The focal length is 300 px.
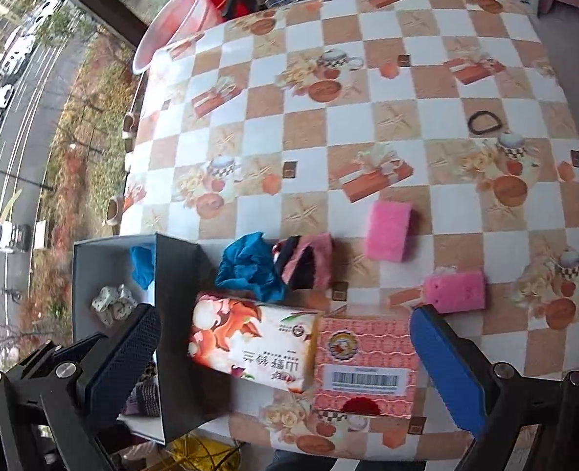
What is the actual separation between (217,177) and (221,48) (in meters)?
0.276

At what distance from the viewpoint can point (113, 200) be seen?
90.9 centimetres

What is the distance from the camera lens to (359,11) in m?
0.403

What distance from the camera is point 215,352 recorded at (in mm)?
334

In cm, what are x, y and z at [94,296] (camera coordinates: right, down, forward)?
(-33.8, 11.1, 43.8)

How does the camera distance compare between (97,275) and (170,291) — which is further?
(97,275)

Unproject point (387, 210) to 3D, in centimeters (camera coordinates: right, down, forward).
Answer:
(11.4, -2.8, 33.8)

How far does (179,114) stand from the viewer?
50.1 centimetres

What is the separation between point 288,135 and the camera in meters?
0.422

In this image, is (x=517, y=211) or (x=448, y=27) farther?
(x=448, y=27)

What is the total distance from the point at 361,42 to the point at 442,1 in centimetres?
18.4

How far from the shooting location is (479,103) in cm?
33.1

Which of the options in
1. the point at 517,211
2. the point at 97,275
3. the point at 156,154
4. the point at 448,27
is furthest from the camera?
the point at 156,154

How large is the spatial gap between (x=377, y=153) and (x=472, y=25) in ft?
0.996

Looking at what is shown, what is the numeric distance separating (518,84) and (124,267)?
71.9 cm

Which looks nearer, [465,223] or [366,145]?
[465,223]

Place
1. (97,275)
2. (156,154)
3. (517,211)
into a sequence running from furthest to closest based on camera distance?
(156,154)
(97,275)
(517,211)

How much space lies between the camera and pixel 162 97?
0.527 m

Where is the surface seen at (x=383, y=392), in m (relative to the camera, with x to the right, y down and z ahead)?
(0.069, 0.116, 0.193)

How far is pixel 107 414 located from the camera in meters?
0.064

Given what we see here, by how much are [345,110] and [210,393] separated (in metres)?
0.458

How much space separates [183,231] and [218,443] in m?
0.905

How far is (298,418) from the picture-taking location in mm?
348
